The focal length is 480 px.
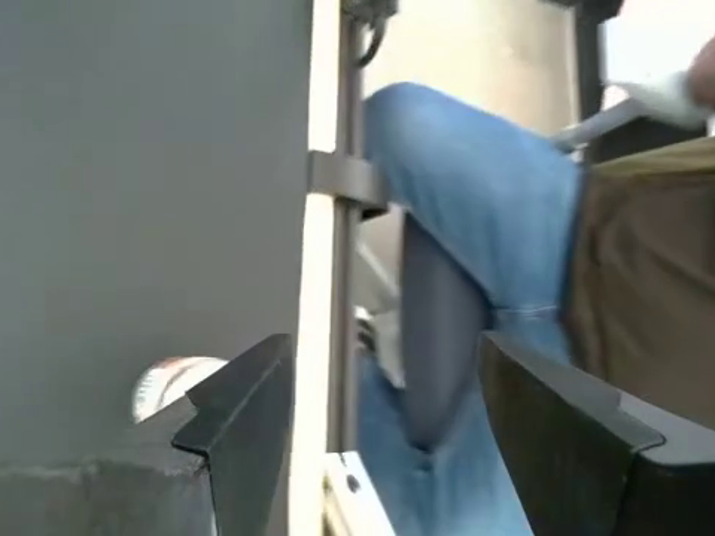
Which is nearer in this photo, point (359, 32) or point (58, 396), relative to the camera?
point (58, 396)

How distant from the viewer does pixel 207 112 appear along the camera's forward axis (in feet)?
0.81

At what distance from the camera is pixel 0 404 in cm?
17.6

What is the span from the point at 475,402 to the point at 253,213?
22.2 centimetres

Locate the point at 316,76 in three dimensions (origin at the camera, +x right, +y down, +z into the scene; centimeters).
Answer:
(-2.5, -11.7, 29.4)

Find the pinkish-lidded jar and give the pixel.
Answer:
(176, 390)

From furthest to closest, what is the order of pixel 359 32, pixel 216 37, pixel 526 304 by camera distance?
1. pixel 526 304
2. pixel 359 32
3. pixel 216 37

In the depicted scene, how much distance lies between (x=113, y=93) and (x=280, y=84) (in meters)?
0.09

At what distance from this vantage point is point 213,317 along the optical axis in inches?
9.13

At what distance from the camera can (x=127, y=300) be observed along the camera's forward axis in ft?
0.69

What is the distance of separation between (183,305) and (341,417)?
106 millimetres

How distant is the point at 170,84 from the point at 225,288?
0.348 ft

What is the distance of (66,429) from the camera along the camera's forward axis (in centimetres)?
18.7

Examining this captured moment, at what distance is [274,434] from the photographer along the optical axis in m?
0.09

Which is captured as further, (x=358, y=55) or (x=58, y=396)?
(x=358, y=55)

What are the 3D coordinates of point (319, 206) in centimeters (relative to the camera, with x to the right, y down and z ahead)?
(-2.2, -3.5, 27.8)

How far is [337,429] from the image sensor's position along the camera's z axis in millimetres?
262

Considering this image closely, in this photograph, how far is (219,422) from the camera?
0.208 ft
